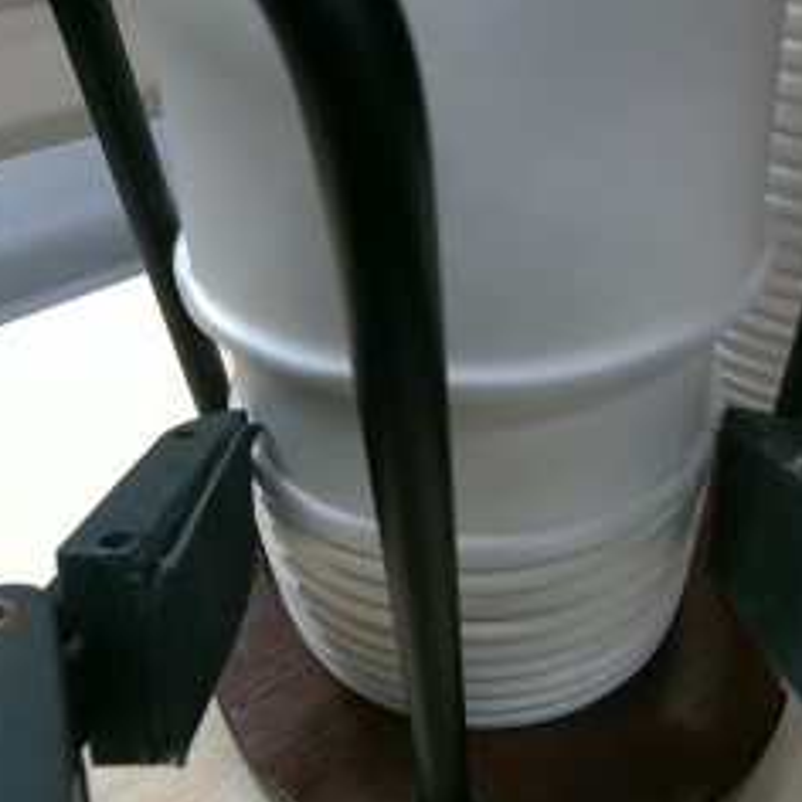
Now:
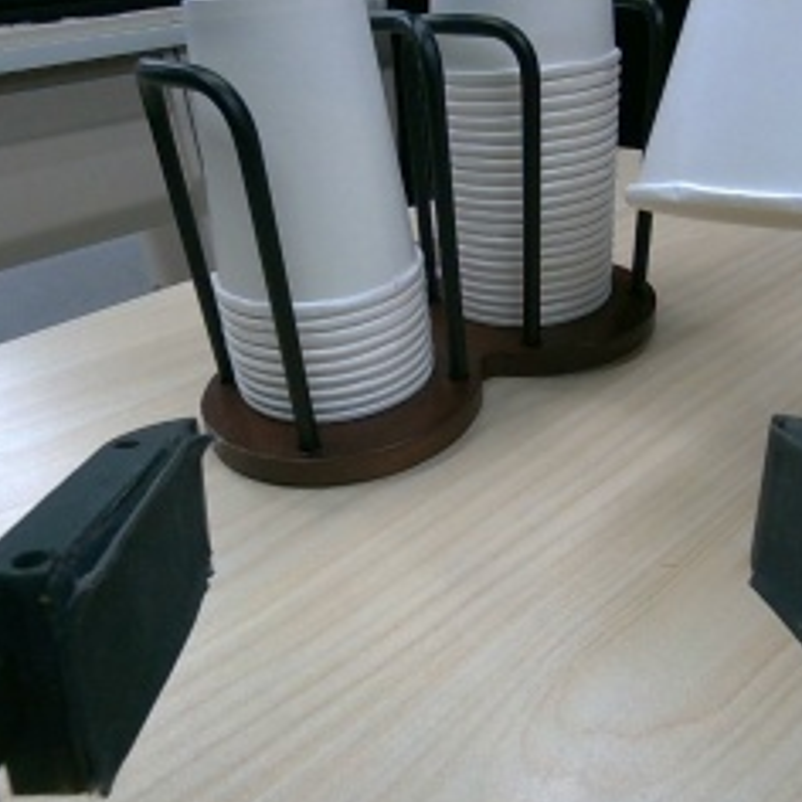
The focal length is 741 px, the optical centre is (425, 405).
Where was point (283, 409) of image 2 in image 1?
[382, 693]
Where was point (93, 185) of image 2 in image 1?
hidden
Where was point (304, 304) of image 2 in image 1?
[473, 541]
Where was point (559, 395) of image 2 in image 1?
out of view
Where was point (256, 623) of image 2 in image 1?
out of view
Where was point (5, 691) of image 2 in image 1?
on the gripper
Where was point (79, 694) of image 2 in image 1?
on the gripper
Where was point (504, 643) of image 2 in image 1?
out of view
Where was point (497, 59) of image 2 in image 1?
out of view
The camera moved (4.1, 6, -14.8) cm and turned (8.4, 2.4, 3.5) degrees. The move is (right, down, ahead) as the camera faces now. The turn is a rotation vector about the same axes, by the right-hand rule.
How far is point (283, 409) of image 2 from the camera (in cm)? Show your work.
Same point in image 1: (382, 693)
Lens distortion: small
With the camera's turn undone = (382, 693) rotated by (-8.4, -2.4, -3.5) degrees = (369, 831)
Shift in y = 831 - 409 = 422 px
Pixels from centre = 831 - 405 = 426 px
Depth = (focal length * move down - pixels from centre * move ahead) / shift = (741 * 6 - 426 * (-14.8)) / 422 = (4446 - (-6304.8)) / 422 = 10750.8 / 422 = 25.5 cm
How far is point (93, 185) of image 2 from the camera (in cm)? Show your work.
Same point in image 1: hidden, so can't triangulate
Estimated depth: about 137.5 cm
